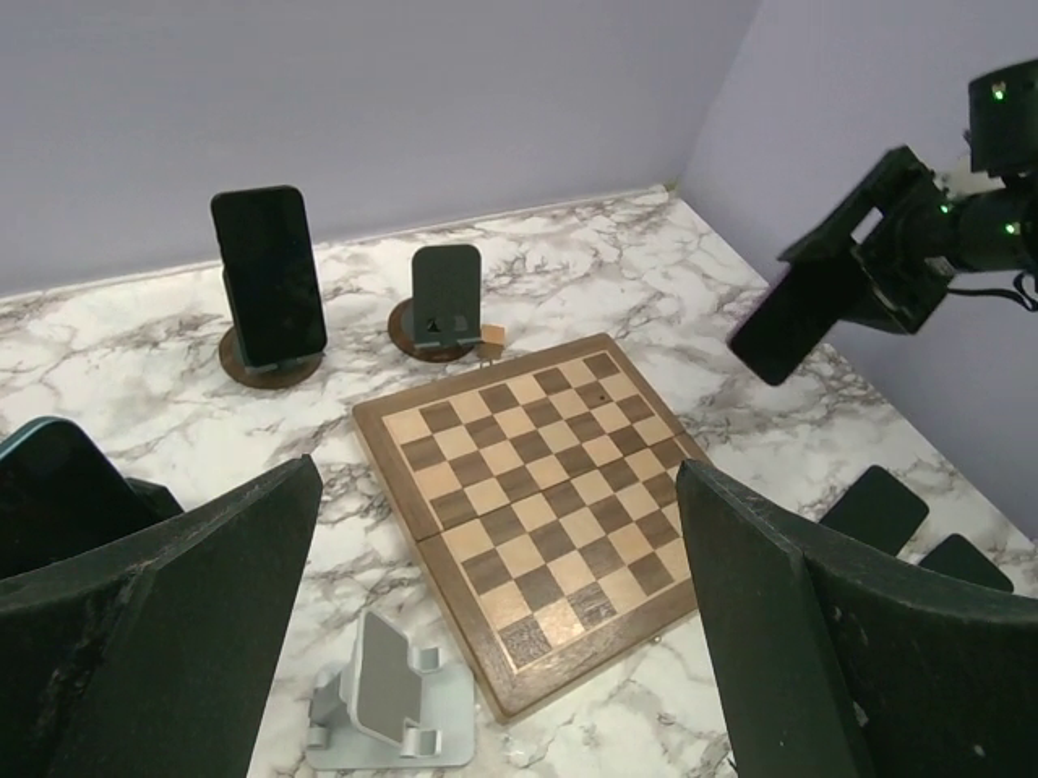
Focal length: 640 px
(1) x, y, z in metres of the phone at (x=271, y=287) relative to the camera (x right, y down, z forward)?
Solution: (-0.212, -0.092, 0.533)
